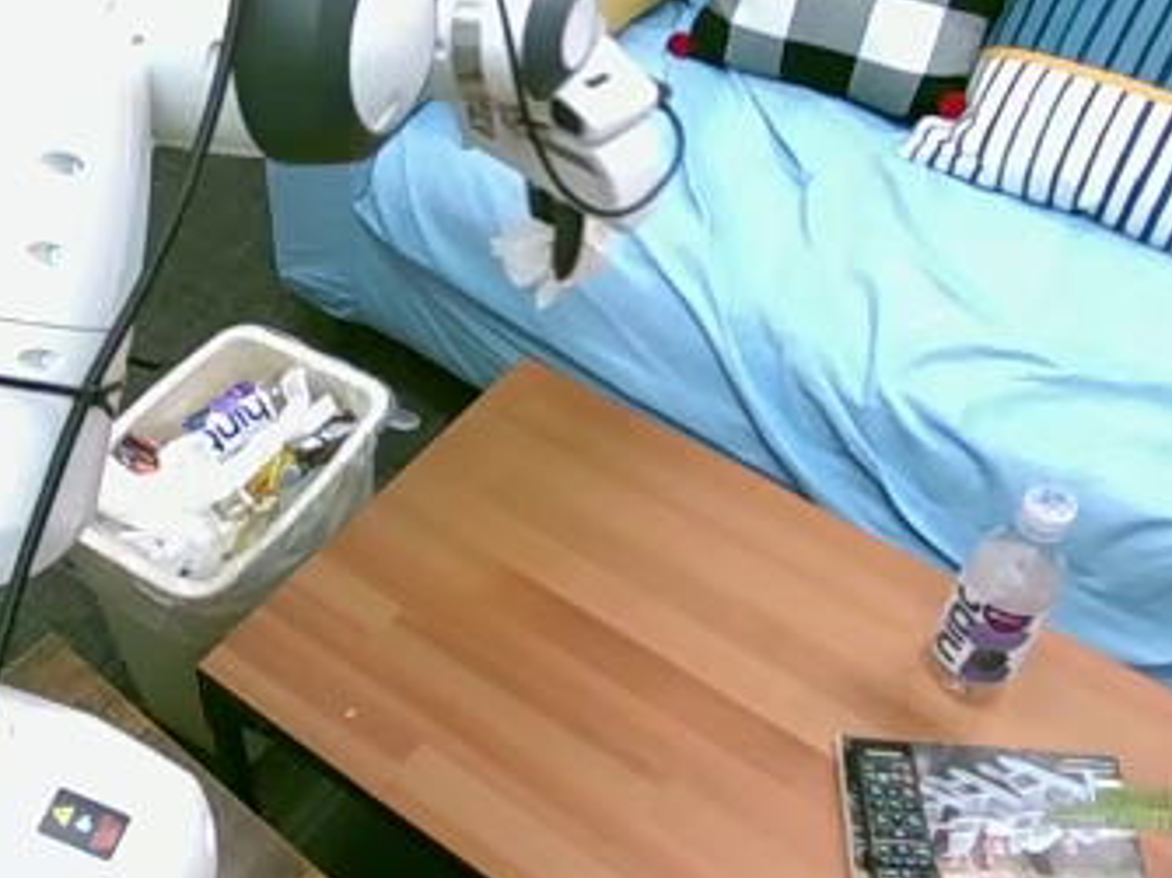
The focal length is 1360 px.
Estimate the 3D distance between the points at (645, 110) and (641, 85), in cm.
1.9
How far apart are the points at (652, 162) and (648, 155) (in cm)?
0.7
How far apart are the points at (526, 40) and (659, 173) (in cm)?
18.5
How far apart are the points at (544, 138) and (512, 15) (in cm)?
19.5
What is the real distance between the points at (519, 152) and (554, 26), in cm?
22.5
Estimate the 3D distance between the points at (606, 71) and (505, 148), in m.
0.134
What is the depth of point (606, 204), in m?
1.003
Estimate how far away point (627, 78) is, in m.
0.967
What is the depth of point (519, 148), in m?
1.066
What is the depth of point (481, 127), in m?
1.099
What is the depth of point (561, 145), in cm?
101.8
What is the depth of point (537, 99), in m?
0.883
